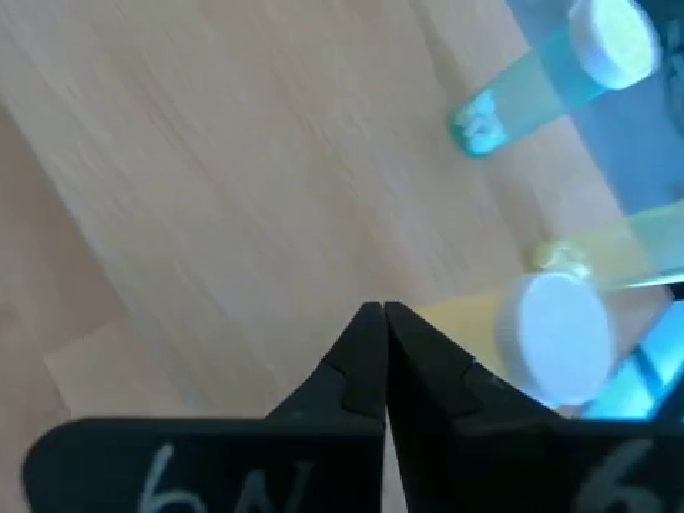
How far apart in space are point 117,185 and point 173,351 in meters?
0.04

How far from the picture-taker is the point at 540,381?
0.10 m

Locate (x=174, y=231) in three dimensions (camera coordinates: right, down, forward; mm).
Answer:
(-43, -6, 118)

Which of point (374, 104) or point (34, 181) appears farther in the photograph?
point (34, 181)

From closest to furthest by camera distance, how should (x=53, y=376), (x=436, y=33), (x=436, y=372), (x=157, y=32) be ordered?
(x=436, y=372), (x=157, y=32), (x=436, y=33), (x=53, y=376)

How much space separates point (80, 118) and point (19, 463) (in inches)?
7.11

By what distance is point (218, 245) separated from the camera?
0.12m

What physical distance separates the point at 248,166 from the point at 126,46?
4.5cm

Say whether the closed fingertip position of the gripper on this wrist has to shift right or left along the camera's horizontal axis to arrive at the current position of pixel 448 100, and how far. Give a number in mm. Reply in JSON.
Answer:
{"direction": "right", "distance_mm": 31}

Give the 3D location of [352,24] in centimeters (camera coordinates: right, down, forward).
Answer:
(0.4, -7.9, 15.8)

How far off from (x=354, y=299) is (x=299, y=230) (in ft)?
0.08

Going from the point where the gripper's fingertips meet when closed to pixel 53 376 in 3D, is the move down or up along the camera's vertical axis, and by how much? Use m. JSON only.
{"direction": "down", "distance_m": 0.041}

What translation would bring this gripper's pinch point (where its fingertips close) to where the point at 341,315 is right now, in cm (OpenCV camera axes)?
(-0.8, -0.1, 2.4)

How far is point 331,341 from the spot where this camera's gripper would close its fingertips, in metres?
0.02

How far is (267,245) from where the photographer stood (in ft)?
0.42

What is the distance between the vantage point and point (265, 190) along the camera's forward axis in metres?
0.13

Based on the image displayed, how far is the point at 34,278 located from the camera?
0.741ft

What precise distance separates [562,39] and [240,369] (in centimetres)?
12.6

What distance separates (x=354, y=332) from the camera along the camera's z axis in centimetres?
9.1

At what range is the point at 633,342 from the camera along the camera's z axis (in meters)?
0.19

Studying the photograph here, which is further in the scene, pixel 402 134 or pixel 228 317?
pixel 402 134

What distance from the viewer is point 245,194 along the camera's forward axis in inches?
5.04

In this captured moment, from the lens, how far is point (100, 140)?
0.11 meters

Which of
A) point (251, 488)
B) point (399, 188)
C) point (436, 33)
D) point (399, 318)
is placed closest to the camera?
point (251, 488)

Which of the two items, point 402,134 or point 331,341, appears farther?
point 402,134

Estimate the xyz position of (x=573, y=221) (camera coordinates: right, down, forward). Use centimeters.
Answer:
(9.2, -1.4, 18.7)
